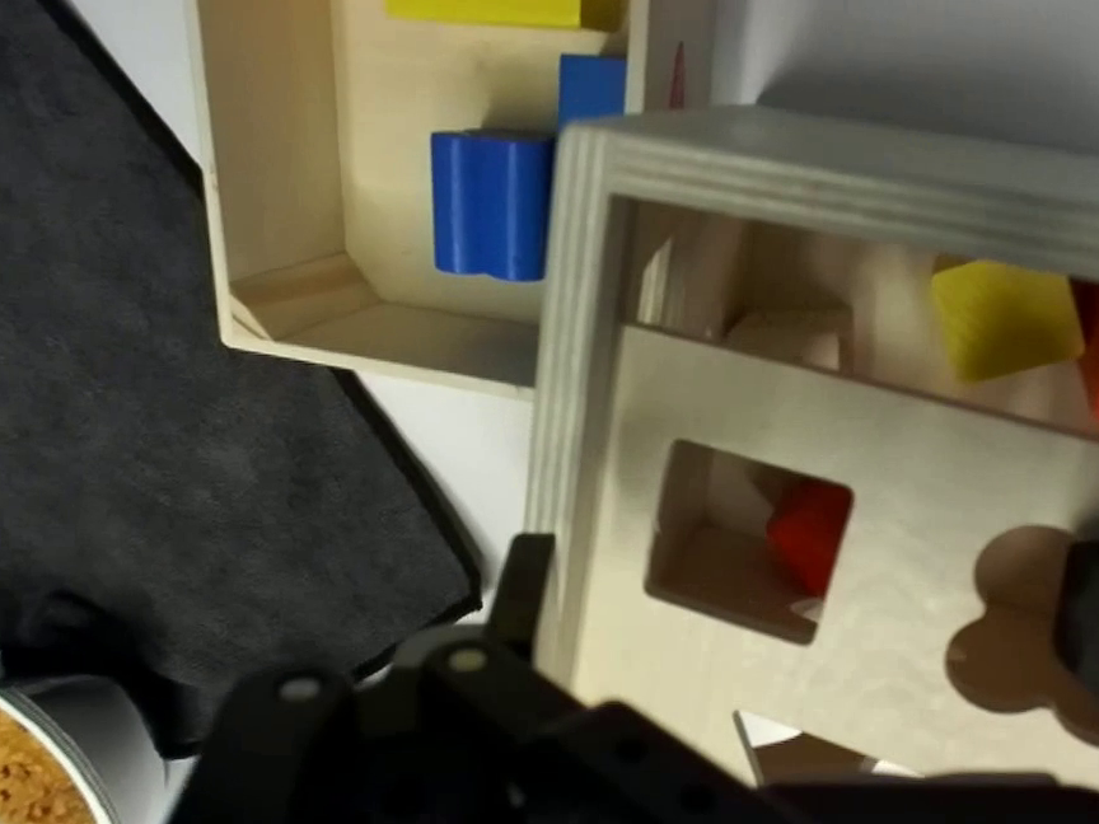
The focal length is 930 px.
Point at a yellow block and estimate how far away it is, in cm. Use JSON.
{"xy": [1006, 309], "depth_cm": 22.7}
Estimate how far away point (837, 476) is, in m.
0.166
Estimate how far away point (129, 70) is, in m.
0.339
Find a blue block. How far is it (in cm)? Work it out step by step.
Location: (492, 163)
Edge pixels: (492, 131), (492, 276)
Apparent span = 276 - 131 = 145 px
Physical span ≈ 4.1 cm
Depth = focal length * physical span / apparent span = 930 * 4.1 / 145 = 26.3 cm
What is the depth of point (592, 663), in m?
0.194
